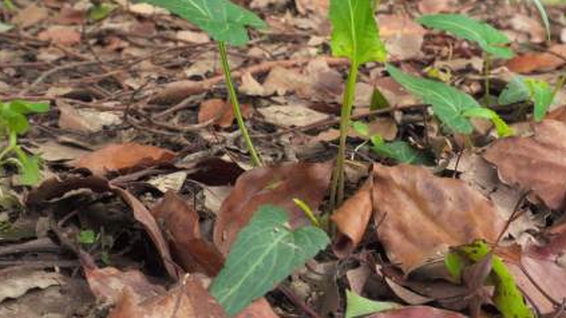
[request] Not the length, the width: how wide is the curled dry leaf @ <427, 214> in millimetres?
[reply] Approx. 48 mm
[request] From where this photo was taken, how far away is the curled dry leaf @ <427, 214> in millimetres?
[reply] Approx. 367 mm
